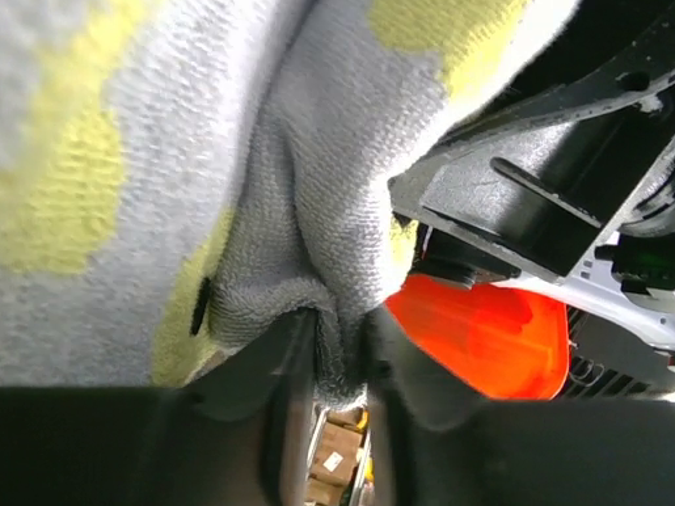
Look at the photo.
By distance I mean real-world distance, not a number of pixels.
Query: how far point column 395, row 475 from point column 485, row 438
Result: about 0.042 m
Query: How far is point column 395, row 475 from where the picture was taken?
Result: about 0.078 m
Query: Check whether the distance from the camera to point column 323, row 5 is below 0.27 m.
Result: yes
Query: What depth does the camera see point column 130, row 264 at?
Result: about 0.089 m
